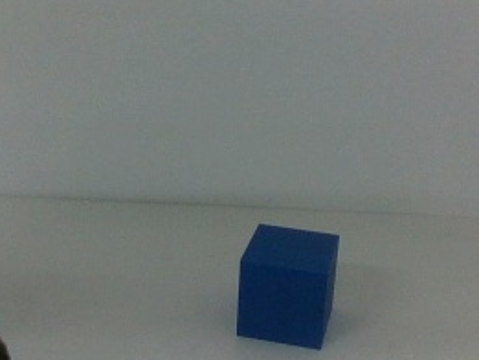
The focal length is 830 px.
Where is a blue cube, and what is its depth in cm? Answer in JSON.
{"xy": [290, 256], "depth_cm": 46.8}
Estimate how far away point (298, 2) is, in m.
0.597
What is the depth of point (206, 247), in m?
0.592
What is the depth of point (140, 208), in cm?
65.0
